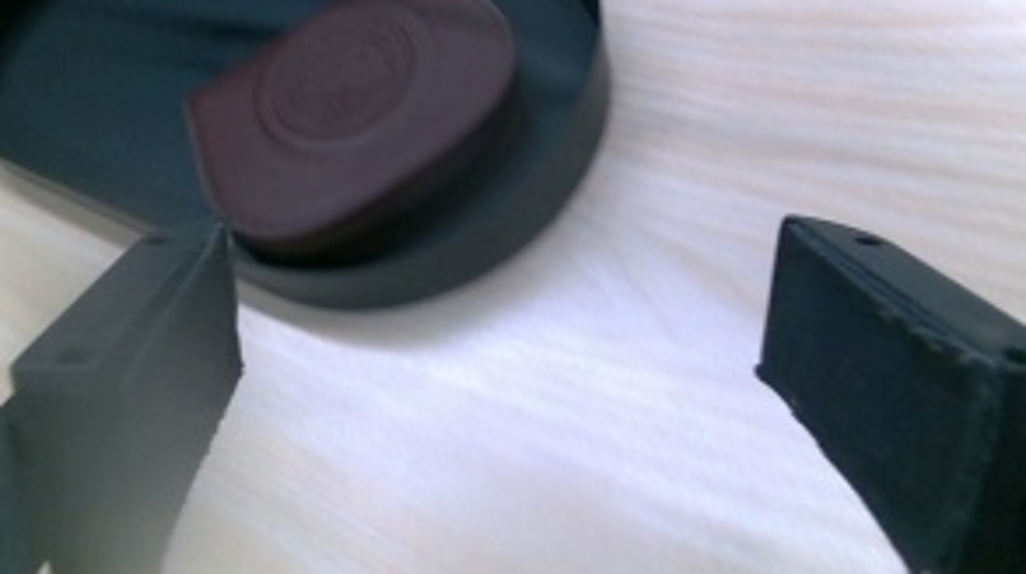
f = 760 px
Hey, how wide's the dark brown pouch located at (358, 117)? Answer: ~4.1 inches
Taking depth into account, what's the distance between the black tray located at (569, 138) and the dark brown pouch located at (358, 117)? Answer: ~2.5 inches
